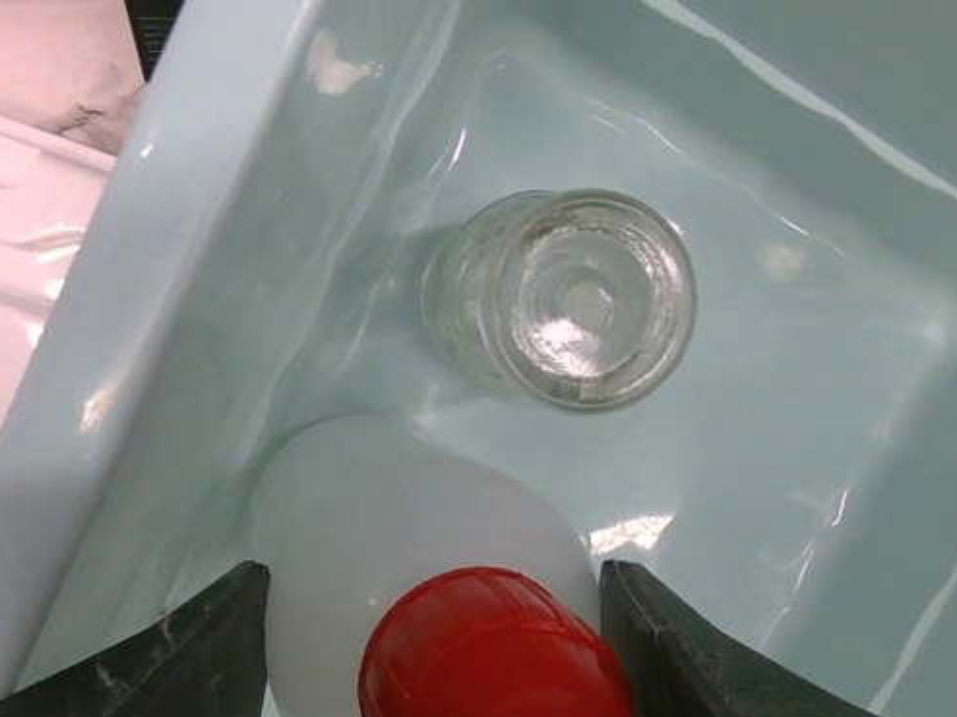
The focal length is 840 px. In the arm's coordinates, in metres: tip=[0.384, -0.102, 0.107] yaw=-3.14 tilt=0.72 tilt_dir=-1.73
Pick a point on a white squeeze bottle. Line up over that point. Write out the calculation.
White squeeze bottle: at (448, 686)
Where the gripper would land: (441, 581)
Offset right in the picture ≈ -0.004 m
Offset up in the picture ≈ 0.003 m
Picture right, in the arm's axes = (cos(yaw), sin(yaw)) = (cos(-3.14), sin(-3.14)) = (-1.000, -0.002)
Picture up, in the arm's axes = (-sin(yaw), cos(yaw)) = (0.002, -1.000)
Move = offset right × picture right + offset up × picture up = -0.004 × (-1.000, -0.002) + 0.003 × (0.002, -1.000) = (0.004, -0.003) m
Target = tip + move = (0.384, -0.102) + (0.004, -0.003) = (0.388, -0.105) m
Length of the move = √(0.004² + (-0.003)²) = 0.005 m
Lined up to begin with (within 0.02 m)? 0.005 < 0.02, so yes
